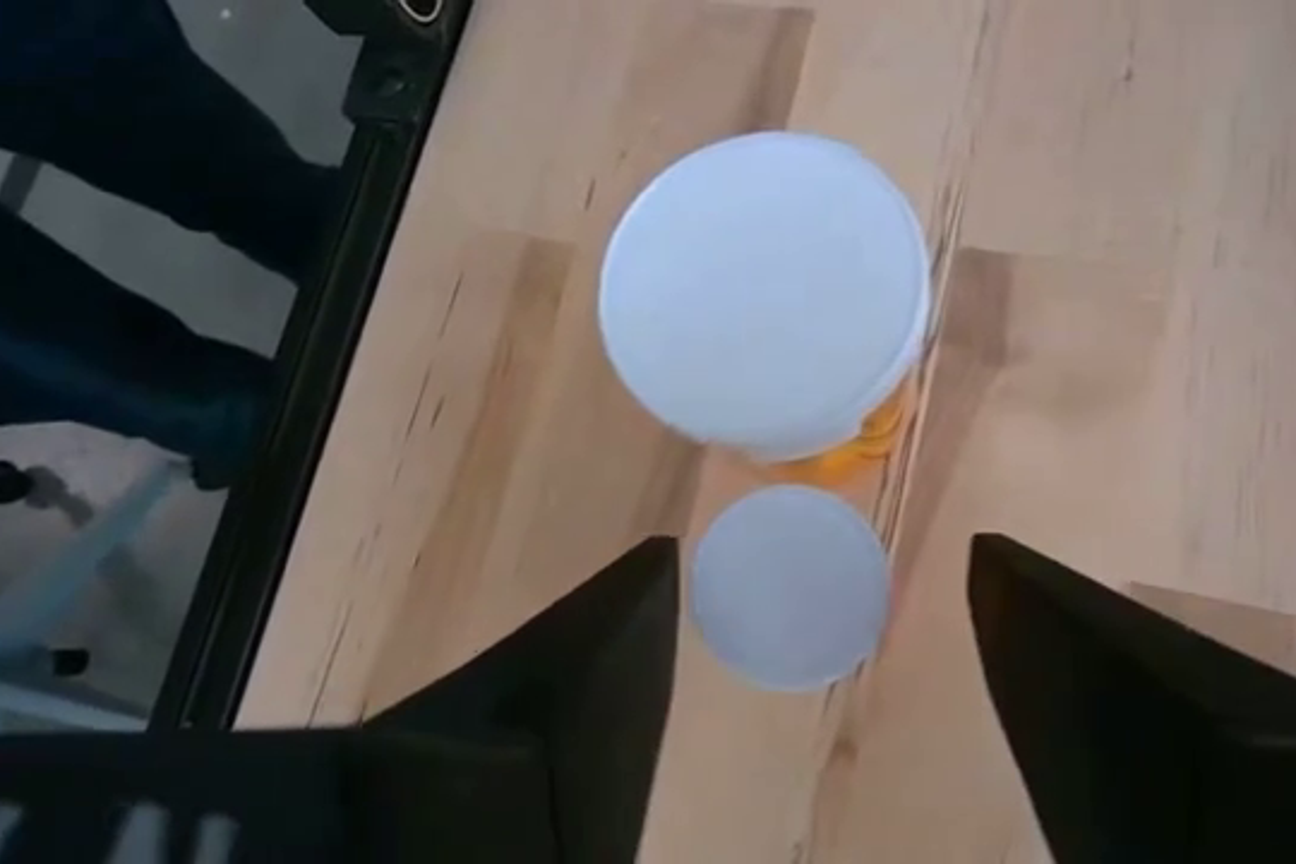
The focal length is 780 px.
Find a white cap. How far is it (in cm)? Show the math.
Location: (764, 265)
Edge pixels: (608, 251), (925, 330)
Span in pixels = √((925 − 608)² + (330 − 251)²) = 327 px
True span ≈ 4.1 cm
Distance = focal length × true span / span in pixels = 780 × 4.1 / 327 = 9.8 cm
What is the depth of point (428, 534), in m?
0.18
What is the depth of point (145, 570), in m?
1.15
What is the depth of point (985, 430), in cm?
15.8
